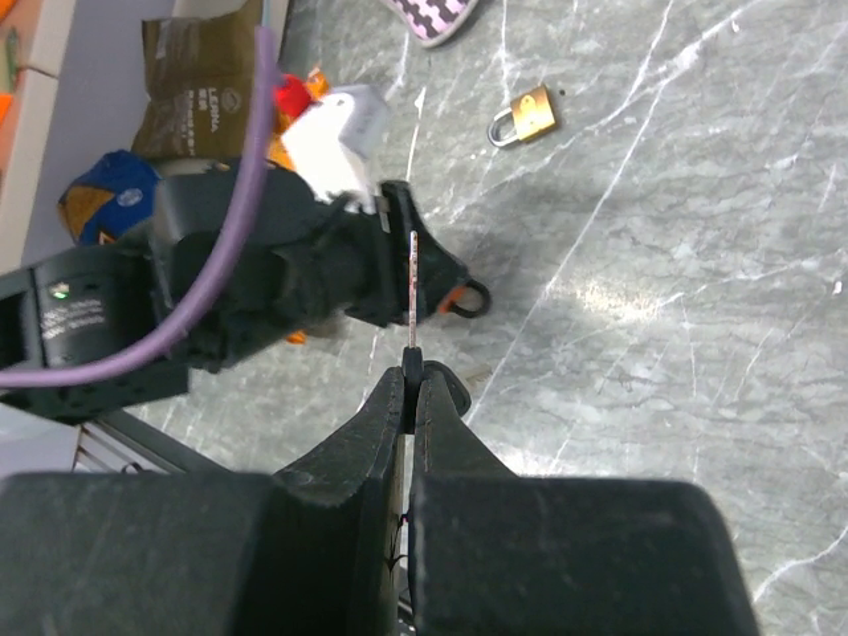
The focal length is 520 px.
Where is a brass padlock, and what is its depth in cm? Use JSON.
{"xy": [531, 111], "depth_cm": 41.4}
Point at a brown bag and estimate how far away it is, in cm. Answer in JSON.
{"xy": [199, 60], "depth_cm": 60.0}
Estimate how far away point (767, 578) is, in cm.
30.4
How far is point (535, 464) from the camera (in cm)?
39.2
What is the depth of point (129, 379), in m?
0.250
